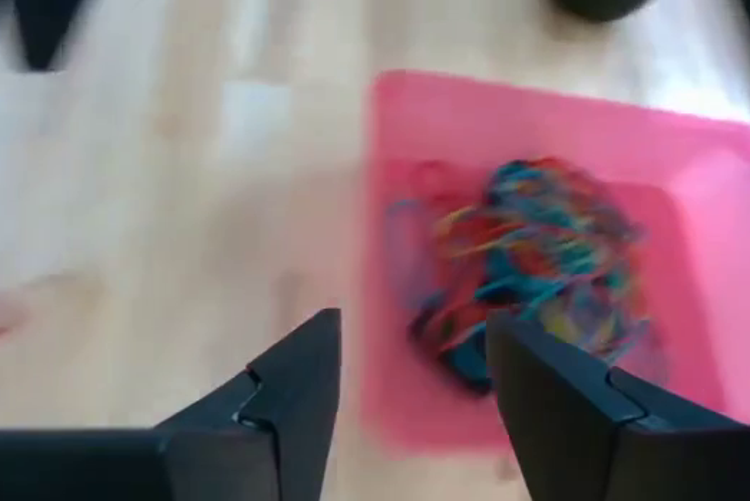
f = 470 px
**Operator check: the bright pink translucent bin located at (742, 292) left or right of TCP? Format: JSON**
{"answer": "right"}

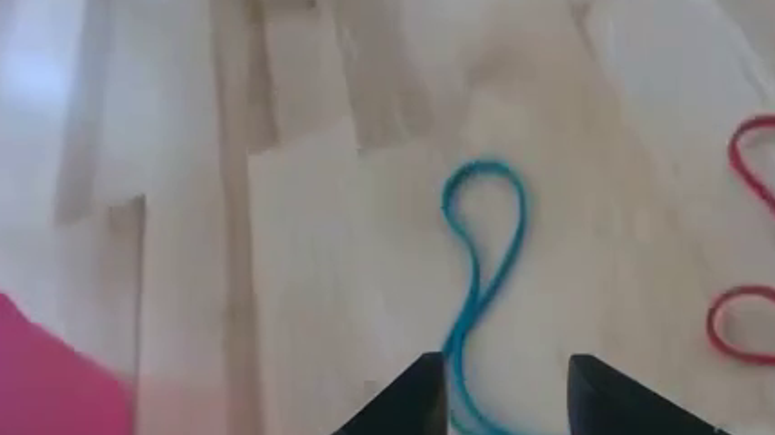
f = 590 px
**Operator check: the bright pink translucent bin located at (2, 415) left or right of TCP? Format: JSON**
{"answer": "left"}

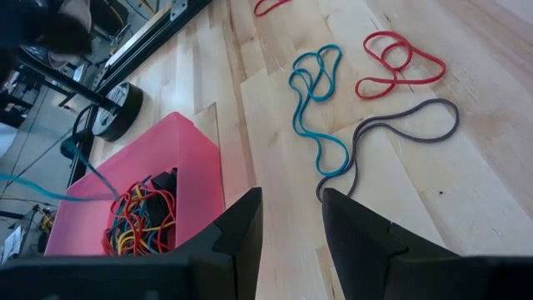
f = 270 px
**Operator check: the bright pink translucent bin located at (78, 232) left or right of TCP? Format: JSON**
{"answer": "left"}

